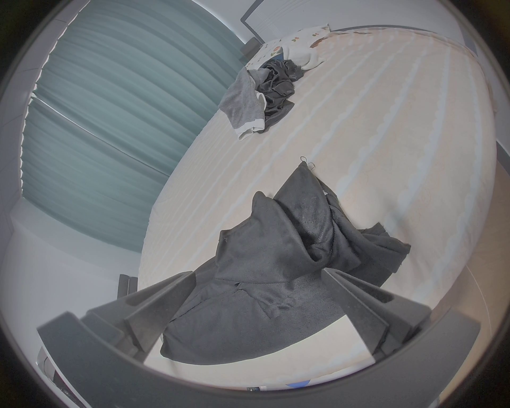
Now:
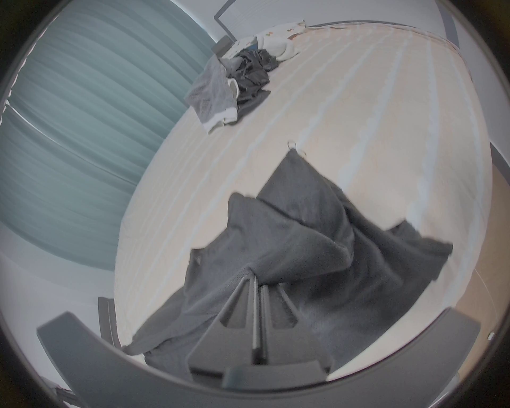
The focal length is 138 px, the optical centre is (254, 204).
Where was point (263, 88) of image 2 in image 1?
[288, 99]
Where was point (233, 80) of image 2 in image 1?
[261, 94]
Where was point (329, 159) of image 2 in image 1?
[331, 171]
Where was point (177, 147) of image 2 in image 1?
[210, 146]
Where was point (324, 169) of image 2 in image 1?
[327, 179]
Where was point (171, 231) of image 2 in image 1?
[203, 218]
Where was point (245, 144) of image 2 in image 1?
[269, 152]
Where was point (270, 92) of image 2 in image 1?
[294, 104]
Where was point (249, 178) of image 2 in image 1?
[271, 181]
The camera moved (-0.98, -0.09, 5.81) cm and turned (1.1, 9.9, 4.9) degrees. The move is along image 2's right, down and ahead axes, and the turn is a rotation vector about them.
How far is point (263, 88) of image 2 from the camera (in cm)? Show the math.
Same point in image 1: (288, 99)
Lens distortion: too large to triangulate
Depth: about 30.4 cm
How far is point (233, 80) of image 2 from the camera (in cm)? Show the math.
Same point in image 1: (261, 94)
Lens distortion: too large to triangulate
Depth: about 24.2 cm
